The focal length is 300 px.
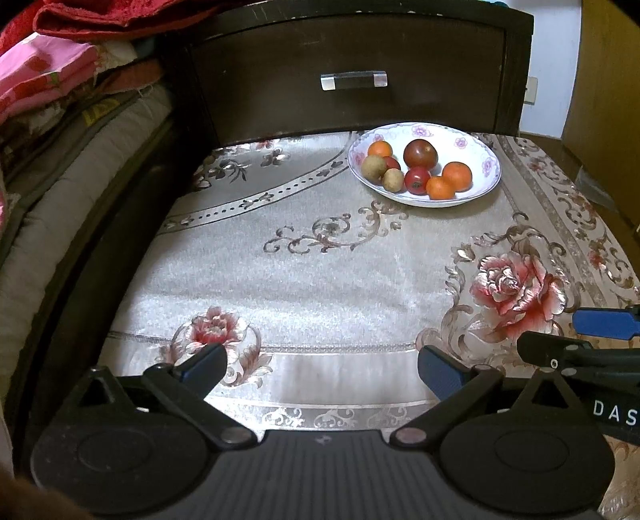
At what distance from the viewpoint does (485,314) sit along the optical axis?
0.218m

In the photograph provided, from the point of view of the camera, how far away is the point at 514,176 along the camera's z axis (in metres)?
0.322

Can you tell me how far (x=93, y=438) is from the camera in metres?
0.046

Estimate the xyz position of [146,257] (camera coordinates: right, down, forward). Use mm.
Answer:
(-209, -23, 312)

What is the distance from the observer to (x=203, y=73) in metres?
0.341

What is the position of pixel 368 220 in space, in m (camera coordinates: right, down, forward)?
(0.049, -0.059, 0.305)

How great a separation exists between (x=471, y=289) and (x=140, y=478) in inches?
10.10

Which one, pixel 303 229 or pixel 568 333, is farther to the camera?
pixel 303 229

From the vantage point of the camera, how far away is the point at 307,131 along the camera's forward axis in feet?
1.394

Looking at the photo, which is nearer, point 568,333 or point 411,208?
point 568,333

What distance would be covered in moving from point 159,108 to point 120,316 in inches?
12.35

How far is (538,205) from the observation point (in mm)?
284

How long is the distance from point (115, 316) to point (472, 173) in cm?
44.2

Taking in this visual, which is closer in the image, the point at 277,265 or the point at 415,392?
the point at 415,392

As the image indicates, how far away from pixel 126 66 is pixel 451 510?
486mm

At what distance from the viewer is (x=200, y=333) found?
24.1cm

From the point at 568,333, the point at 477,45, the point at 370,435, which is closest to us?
the point at 370,435

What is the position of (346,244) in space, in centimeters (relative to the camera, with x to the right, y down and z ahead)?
(2.4, -3.1, 28.8)

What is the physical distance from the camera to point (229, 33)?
29.3cm

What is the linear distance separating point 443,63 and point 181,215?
419mm

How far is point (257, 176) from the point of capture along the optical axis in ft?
1.269

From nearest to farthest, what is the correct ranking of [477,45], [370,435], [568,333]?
[370,435] → [568,333] → [477,45]

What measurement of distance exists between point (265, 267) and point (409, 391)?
0.171 meters
